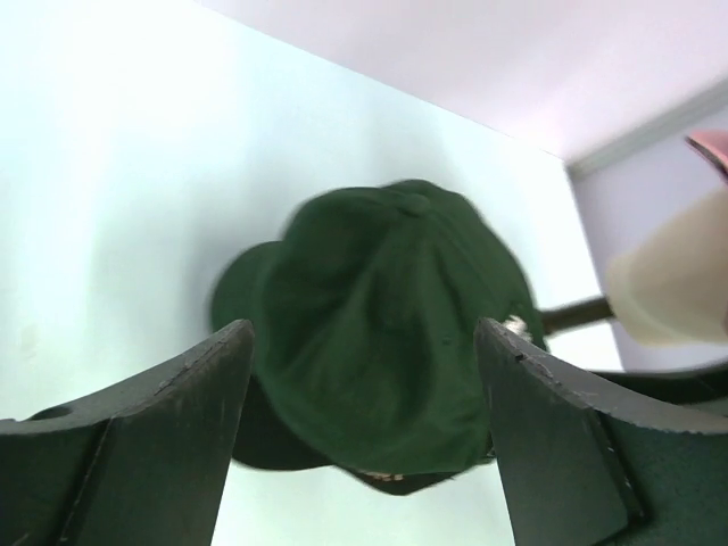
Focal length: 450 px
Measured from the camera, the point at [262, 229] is 45cm away.
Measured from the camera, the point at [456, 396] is 22cm away.
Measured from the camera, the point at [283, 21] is 54cm away.
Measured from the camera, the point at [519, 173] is 80cm away.
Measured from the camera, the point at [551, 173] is 87cm away.
